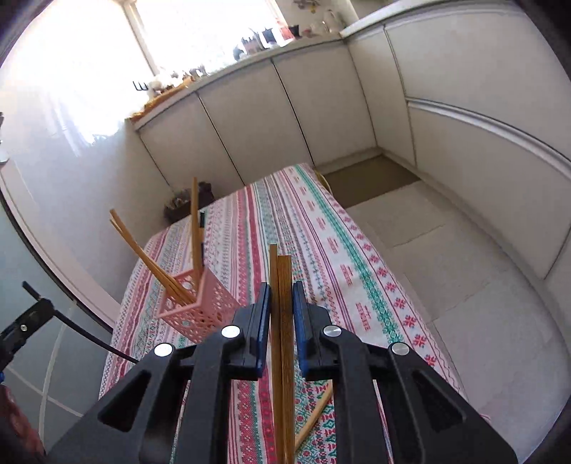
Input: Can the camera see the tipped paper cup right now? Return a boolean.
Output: false
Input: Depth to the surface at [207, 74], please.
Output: ~1216 millimeters
